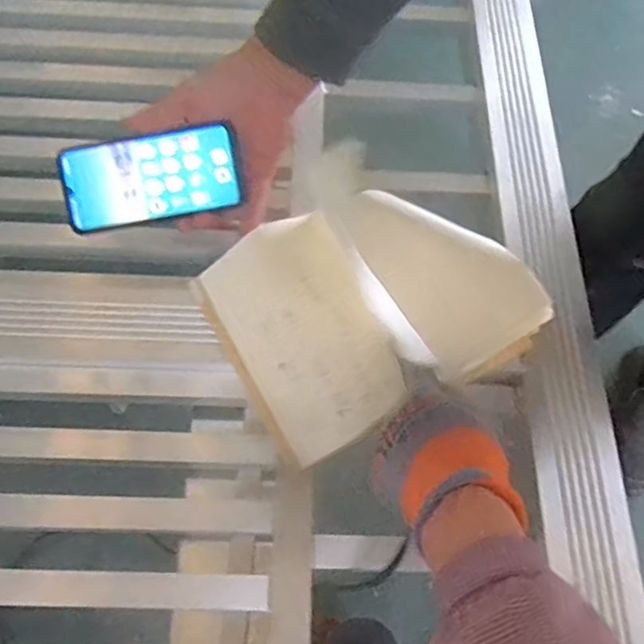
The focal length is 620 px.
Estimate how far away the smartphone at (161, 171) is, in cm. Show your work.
Edges: (63, 193), (239, 162)
Physical span across the line of sight ≈ 15.6 cm
Apparent span = √((239 - 63)² + (193 - 162)²) = 179 px
Distance = focal length · physical span / apparent span = 620 · 15.6 / 179 = 54.0 cm
